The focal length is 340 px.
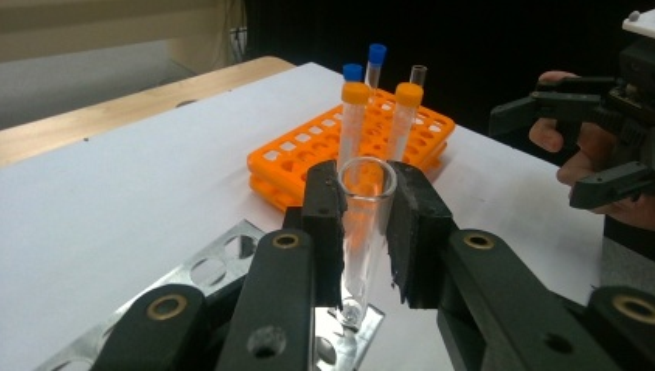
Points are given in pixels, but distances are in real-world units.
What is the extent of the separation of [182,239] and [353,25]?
1155 millimetres

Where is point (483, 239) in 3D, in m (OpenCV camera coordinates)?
(0.035, 0.012, 0.075)

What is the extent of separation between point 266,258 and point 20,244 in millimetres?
290

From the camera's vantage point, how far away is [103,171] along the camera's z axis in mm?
327

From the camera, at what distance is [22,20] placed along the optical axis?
45.31 inches

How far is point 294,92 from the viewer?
0.519 meters

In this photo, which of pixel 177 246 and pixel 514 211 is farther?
pixel 514 211

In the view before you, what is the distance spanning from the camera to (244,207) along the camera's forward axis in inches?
12.60

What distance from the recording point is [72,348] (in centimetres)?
14.0

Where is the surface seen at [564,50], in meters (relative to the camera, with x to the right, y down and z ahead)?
(0.593, -0.339, 0.836)

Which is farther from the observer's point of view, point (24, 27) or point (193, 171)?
point (24, 27)

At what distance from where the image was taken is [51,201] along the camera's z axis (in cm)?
29.0

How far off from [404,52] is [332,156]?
93.9cm

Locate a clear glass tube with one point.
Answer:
(363, 232)

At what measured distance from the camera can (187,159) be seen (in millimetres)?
360

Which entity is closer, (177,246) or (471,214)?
(177,246)

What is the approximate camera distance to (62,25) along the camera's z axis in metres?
1.245
